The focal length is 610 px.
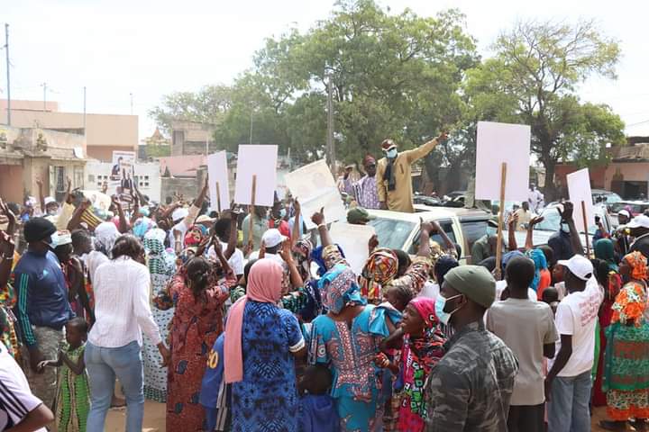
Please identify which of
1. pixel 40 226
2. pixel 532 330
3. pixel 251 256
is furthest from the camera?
pixel 251 256

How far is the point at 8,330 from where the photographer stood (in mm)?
4672

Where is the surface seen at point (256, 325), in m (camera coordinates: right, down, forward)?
(-0.45, 0.72, 4.02)

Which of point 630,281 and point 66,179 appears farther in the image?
point 66,179

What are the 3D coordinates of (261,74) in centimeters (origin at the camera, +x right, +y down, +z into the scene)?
(-356, -806, 3481)

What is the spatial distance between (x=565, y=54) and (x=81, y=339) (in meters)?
31.6

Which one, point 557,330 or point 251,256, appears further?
point 251,256

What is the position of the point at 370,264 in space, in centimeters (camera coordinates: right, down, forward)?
(36, 37, 470)

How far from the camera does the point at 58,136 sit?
101ft

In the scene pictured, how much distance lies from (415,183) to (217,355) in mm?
38952

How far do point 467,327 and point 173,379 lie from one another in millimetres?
3135

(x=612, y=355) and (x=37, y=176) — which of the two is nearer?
(x=612, y=355)

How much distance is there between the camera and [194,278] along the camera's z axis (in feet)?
15.8

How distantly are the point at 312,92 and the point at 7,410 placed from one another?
96.5 feet

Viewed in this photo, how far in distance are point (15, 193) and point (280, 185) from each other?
40.6 ft

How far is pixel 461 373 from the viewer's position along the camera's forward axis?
273 centimetres

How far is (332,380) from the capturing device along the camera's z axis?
13.7 ft

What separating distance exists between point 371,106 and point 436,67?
4.24 meters

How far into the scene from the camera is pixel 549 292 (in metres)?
5.16

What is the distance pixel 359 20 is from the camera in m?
29.8

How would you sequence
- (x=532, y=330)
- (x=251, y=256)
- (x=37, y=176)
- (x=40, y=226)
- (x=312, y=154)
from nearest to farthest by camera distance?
(x=532, y=330)
(x=40, y=226)
(x=251, y=256)
(x=37, y=176)
(x=312, y=154)

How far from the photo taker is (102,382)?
4668 mm

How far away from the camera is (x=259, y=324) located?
402cm
